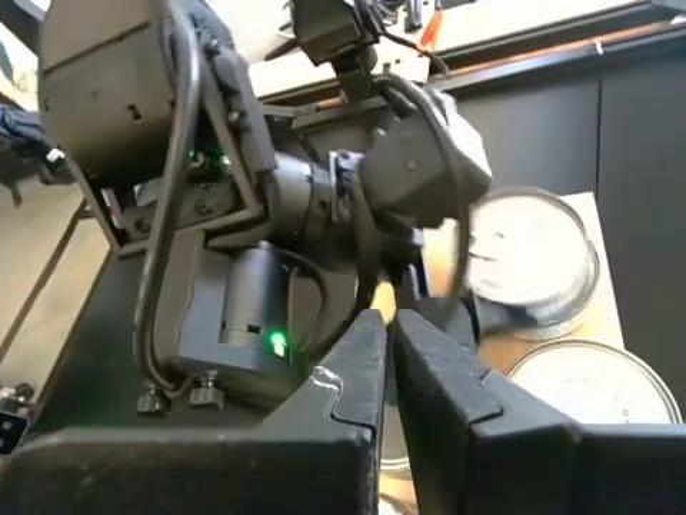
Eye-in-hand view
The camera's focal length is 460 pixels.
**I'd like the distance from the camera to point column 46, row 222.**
Looks like 262.1 centimeters.

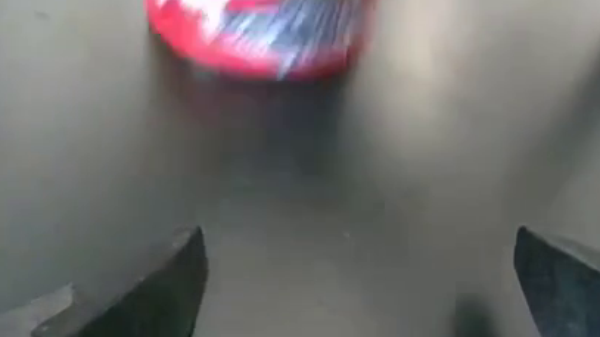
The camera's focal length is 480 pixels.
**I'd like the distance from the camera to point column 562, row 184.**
Looks like 15.0 centimeters.

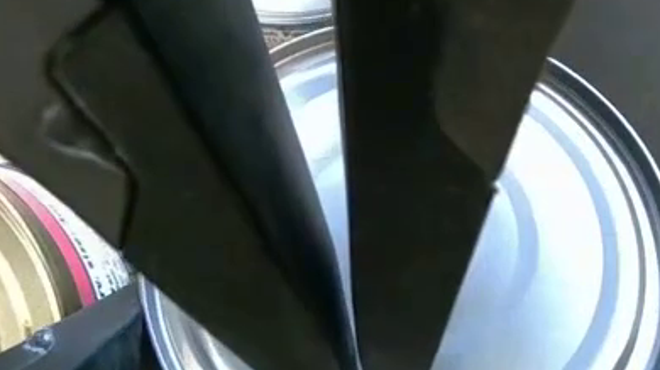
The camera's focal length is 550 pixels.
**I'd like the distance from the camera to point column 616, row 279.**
Looks like 7.9 centimeters.

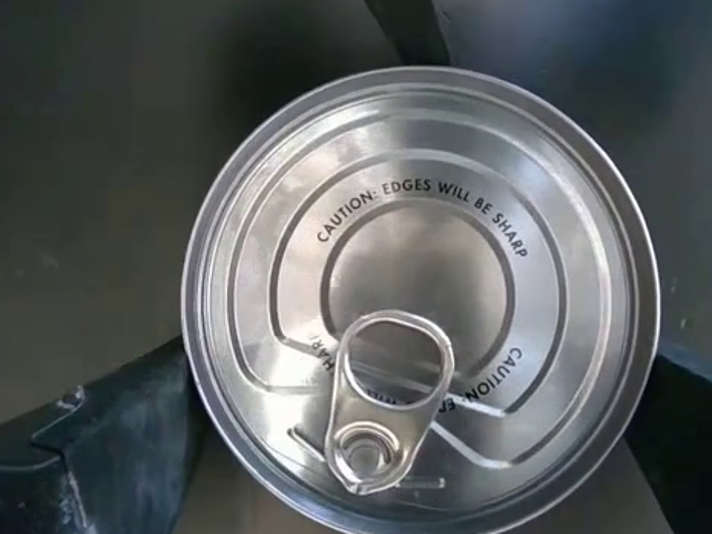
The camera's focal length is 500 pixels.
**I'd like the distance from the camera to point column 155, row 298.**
Looks like 11.3 centimeters.

